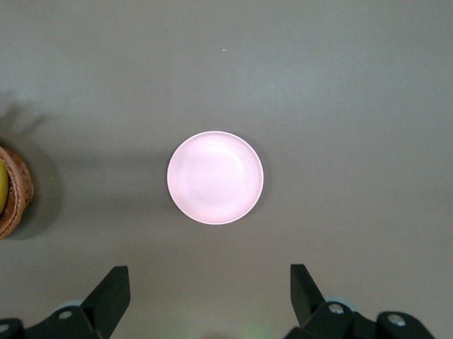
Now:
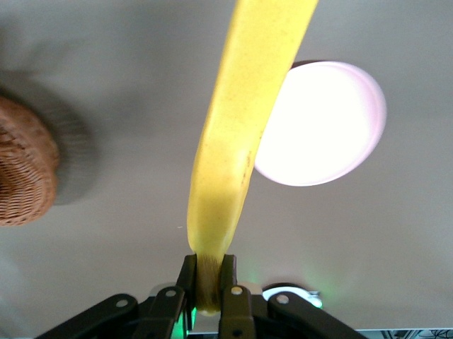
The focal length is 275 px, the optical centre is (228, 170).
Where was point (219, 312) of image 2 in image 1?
on the gripper
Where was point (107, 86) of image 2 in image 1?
[76, 143]
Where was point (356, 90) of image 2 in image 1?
[241, 148]
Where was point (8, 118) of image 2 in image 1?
[3, 155]
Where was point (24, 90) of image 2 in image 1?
[20, 144]
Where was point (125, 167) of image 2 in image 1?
[81, 205]
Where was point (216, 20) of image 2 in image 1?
[148, 104]
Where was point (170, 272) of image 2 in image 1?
hidden
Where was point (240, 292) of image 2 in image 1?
on the gripper
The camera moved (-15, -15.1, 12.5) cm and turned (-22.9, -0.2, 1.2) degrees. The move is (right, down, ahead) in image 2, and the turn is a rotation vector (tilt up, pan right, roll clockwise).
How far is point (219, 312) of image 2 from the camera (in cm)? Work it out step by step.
Same point in image 1: it moves with the camera, so can't triangulate
Depth ≈ 13.4 cm
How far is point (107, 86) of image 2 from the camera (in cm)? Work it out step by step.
Same point in image 1: (76, 143)
Lens distortion: small
With the camera's turn undone = (76, 143) rotated by (22.9, 0.2, -1.2) degrees = (56, 25)
Parallax in y = 25 − 86 = -61 px
Pixels from centre = 25 − 170 = -145 px
Depth = (focal length × move down − pixels from centre × move ahead) / parallax = (275 × (-15.1) − (-145) × 12.5) / (-61) = (-4152.5 − (-1812.5)) / (-61) = -2340 / (-61) = 38.4 cm
